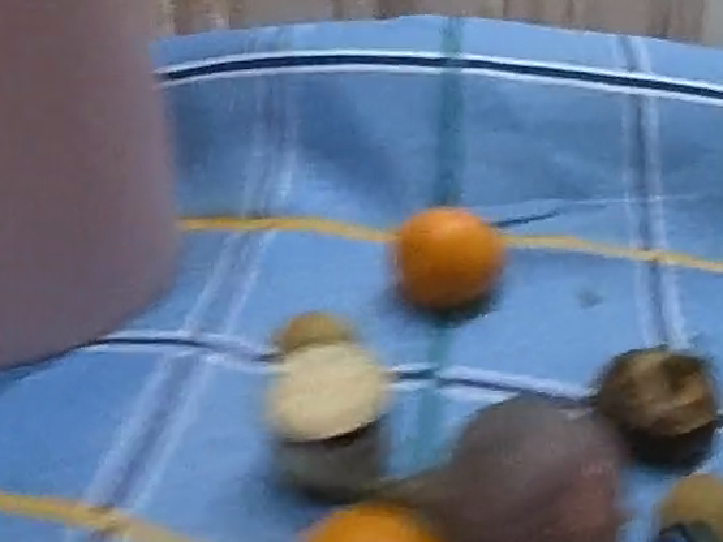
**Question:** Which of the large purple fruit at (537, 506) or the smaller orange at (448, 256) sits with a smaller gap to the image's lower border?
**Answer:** The large purple fruit

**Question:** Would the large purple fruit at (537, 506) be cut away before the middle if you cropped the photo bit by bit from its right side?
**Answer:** Yes

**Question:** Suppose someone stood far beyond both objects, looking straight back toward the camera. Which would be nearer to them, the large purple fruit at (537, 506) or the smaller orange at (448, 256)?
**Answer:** The smaller orange

